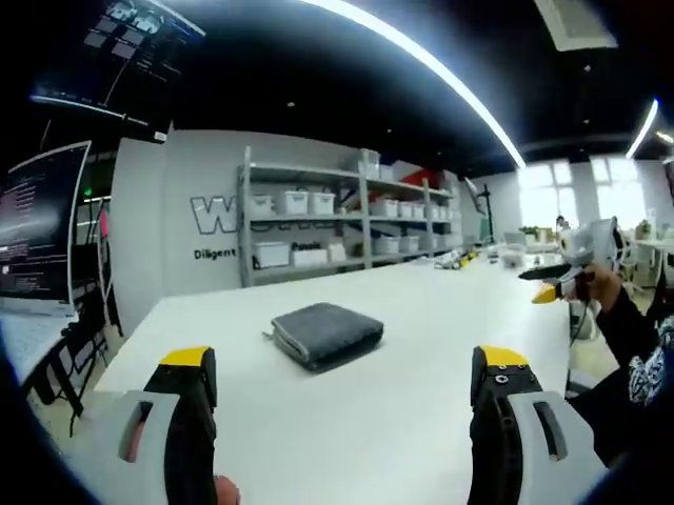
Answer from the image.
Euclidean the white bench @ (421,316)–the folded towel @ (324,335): 0.28 m
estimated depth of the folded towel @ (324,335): 0.36 m
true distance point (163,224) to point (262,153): 1.62 m
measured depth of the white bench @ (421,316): 0.53 m
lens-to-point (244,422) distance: 0.19 m
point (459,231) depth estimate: 4.85 m
